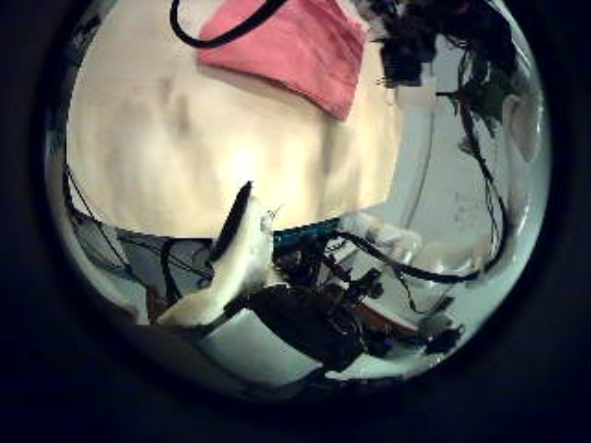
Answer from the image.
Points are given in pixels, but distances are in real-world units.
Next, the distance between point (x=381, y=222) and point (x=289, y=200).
401 millimeters.
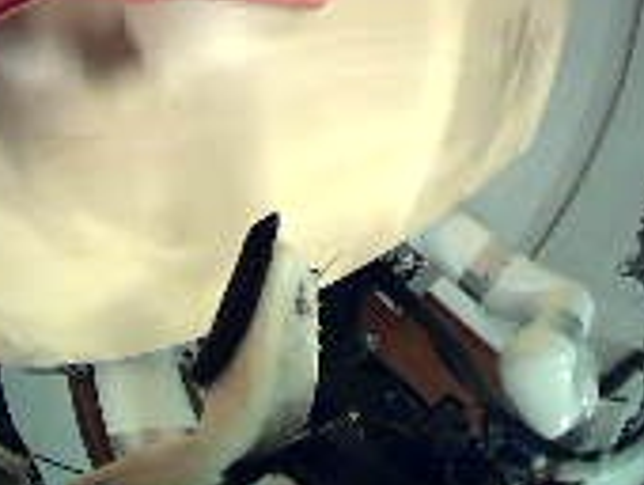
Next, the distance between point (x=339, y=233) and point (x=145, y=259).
165 millimeters.
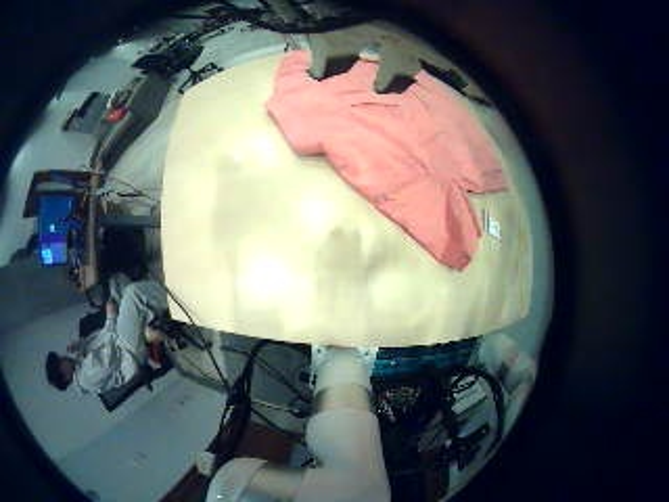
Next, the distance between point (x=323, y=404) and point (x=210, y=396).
1699 millimeters.
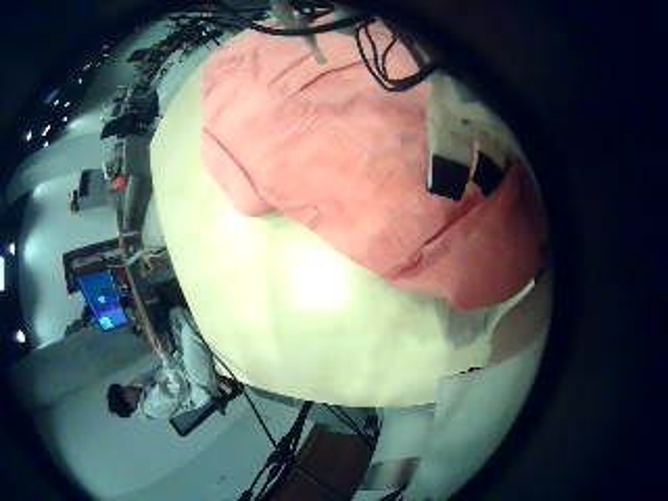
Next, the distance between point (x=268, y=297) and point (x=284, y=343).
71 millimeters.
